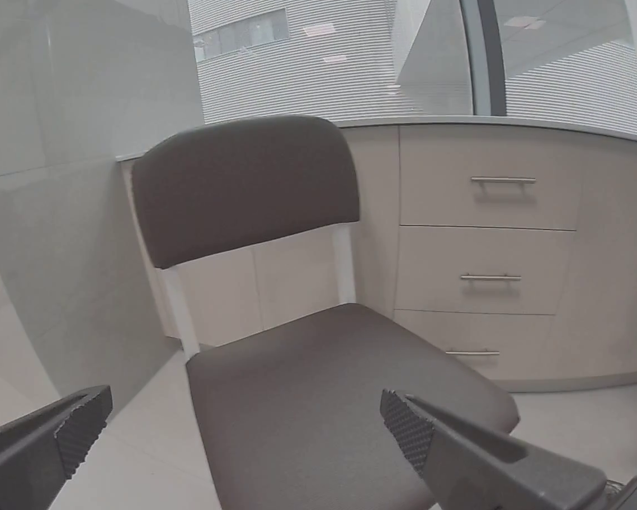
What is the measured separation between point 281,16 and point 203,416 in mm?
1370

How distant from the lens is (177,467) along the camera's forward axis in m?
0.61

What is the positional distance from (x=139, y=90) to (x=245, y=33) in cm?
56.3

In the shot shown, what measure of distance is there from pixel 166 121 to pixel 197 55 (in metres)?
0.45

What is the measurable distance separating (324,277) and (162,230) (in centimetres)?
47.5

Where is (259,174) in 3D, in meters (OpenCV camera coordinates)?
(-0.089, -0.126, 0.440)

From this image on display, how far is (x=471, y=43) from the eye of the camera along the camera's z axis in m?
0.90

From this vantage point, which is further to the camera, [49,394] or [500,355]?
[500,355]

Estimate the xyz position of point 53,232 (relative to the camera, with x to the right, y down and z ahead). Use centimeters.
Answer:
(-63.9, -5.8, 52.0)

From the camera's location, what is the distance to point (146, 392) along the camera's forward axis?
2.791 ft

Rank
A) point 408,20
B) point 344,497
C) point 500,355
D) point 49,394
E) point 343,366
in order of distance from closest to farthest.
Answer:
1. point 344,497
2. point 343,366
3. point 49,394
4. point 500,355
5. point 408,20

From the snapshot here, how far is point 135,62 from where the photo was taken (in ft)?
2.40

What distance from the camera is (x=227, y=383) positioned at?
0.39 meters

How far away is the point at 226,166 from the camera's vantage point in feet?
1.34

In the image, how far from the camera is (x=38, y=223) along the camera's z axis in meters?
0.48

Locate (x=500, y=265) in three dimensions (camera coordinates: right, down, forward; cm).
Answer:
(44.5, 2.4, 68.0)

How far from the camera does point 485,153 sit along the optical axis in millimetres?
594

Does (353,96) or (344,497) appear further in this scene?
(353,96)

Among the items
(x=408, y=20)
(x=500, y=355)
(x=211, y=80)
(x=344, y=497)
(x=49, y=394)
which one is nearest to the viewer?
(x=344, y=497)

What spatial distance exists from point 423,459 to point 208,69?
1469mm

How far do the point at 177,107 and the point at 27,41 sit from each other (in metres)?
0.65

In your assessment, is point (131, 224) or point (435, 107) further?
point (435, 107)

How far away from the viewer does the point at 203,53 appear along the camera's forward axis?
42.88 inches
